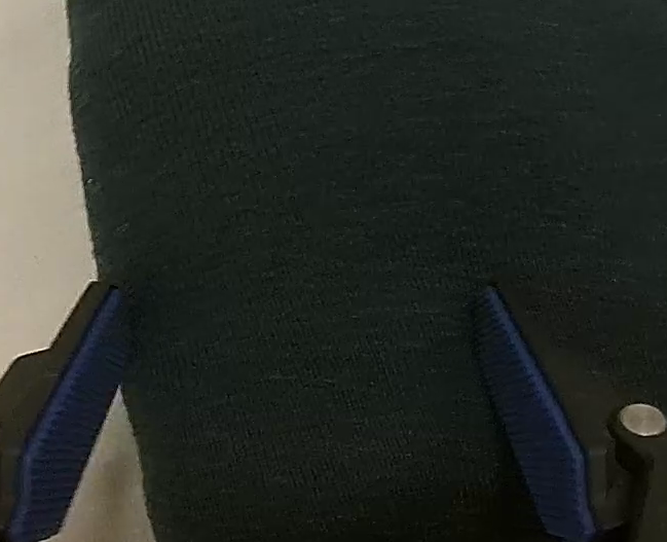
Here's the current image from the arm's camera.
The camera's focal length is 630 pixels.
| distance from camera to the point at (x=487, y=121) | 143 millimetres |
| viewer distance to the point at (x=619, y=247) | 149 millimetres |
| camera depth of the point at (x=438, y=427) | 120 millimetres |
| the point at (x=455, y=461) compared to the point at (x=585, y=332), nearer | the point at (x=455, y=461) |
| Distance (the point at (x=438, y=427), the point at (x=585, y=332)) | 45 millimetres |
